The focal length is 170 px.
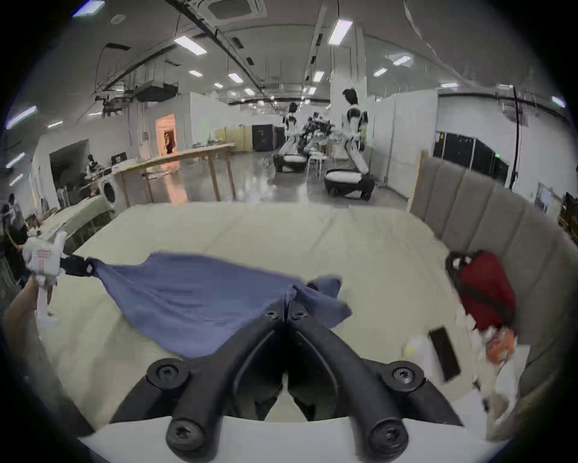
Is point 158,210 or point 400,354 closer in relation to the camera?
point 400,354

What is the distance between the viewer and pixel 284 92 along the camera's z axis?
5.813 metres

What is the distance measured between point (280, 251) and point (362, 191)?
1951 millimetres

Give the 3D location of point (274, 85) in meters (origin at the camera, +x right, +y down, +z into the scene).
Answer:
(-0.626, -6.230, 5.560)

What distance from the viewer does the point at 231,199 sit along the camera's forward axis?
2.301 m

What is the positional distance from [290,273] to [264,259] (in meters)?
0.096

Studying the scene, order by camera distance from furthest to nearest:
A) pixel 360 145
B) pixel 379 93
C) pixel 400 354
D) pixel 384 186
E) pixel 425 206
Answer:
1. pixel 379 93
2. pixel 384 186
3. pixel 360 145
4. pixel 425 206
5. pixel 400 354

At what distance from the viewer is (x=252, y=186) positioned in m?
2.784

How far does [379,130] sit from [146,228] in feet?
12.377

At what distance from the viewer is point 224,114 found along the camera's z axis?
6.123 meters

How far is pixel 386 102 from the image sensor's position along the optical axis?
2192mm

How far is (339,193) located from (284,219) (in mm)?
1681

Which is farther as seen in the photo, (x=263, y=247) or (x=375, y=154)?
(x=375, y=154)

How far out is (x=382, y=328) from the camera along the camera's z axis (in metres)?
0.295

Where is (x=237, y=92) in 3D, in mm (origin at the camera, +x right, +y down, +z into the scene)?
(-2268, -6082, 5612)

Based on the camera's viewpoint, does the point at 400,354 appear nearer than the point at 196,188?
Yes

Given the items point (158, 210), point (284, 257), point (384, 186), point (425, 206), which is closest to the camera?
point (284, 257)

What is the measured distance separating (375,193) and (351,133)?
1105mm

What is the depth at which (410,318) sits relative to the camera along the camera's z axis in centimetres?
30.1

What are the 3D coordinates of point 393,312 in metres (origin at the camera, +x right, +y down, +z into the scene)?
(0.244, 0.189, 0.325)

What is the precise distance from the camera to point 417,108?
1538mm

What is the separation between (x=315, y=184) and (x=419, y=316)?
268.2cm

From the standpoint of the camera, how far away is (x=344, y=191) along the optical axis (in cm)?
214.2
